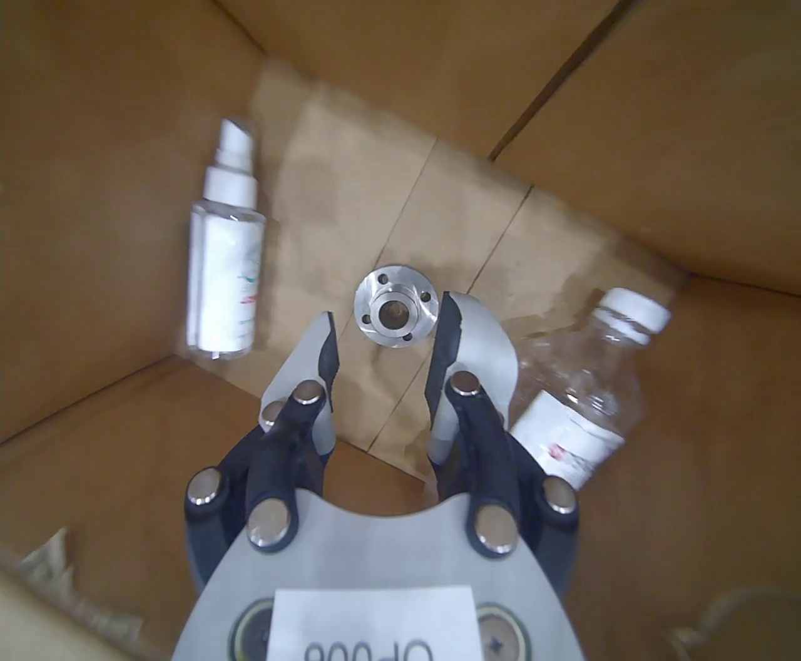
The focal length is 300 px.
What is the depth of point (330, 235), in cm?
19.4
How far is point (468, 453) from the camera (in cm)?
7.3
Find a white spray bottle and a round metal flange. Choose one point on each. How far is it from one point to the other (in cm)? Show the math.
White spray bottle: at (227, 275), depth: about 17.3 cm
Round metal flange: at (395, 310), depth: about 19.6 cm
Offset in the image plane: about 9.9 cm
Depth offset = 19.6 - 17.3 = 2.3 cm
Straight-line distance = sqrt(offset in the image plane^2 + depth offset^2) = sqrt(9.9^2 + 2.3^2) = 10.2 cm
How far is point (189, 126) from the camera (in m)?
0.146
